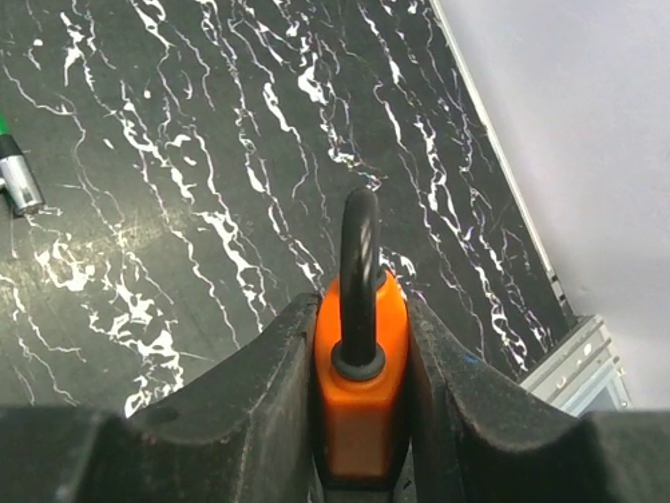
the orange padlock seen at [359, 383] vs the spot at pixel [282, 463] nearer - the spot at pixel [282, 463]
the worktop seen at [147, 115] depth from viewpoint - 51.5 cm
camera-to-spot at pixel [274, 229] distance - 56.1 cm
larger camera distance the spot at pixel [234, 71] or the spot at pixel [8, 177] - the spot at pixel [234, 71]
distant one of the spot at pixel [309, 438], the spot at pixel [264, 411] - the spot at pixel [309, 438]
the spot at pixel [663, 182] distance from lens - 65.7 cm
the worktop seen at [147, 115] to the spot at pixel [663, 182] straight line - 57.2 cm
